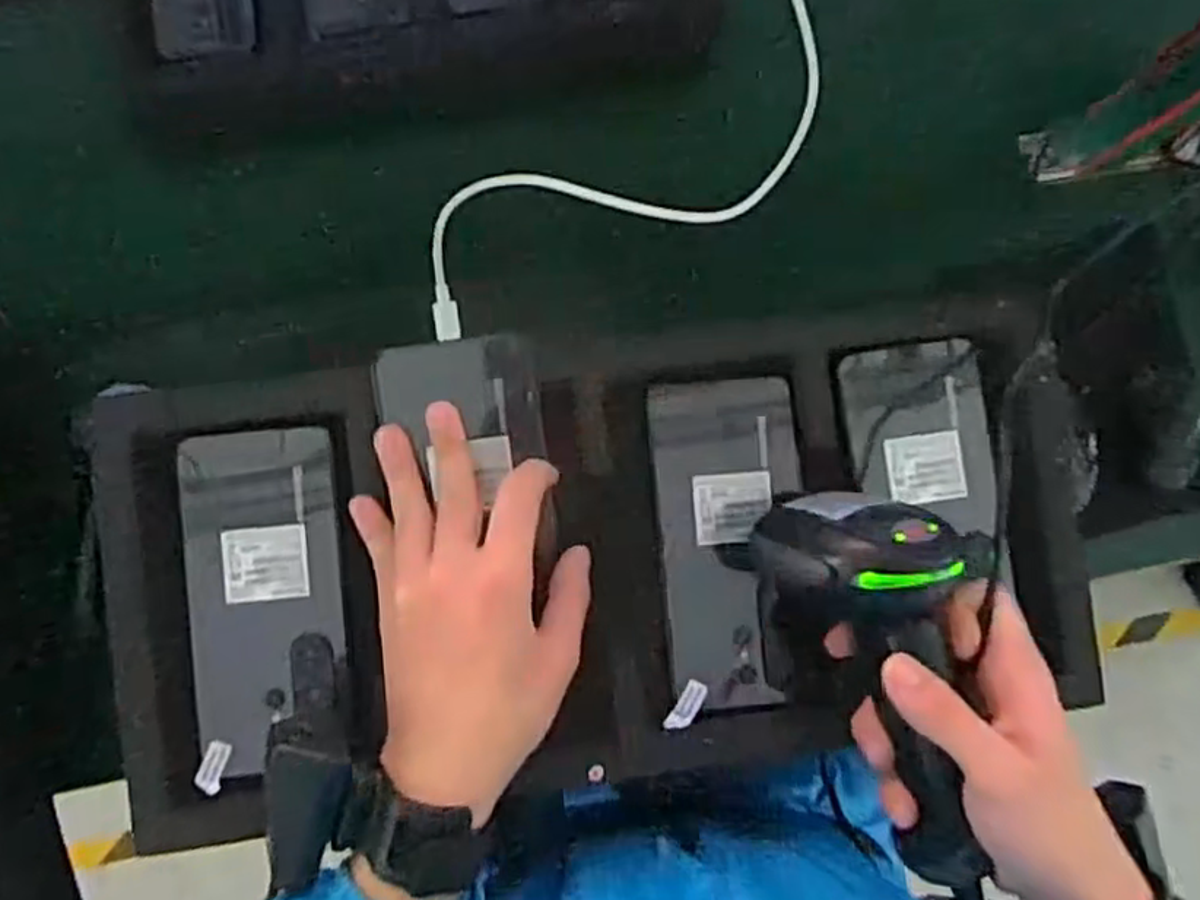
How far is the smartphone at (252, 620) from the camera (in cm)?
46.8
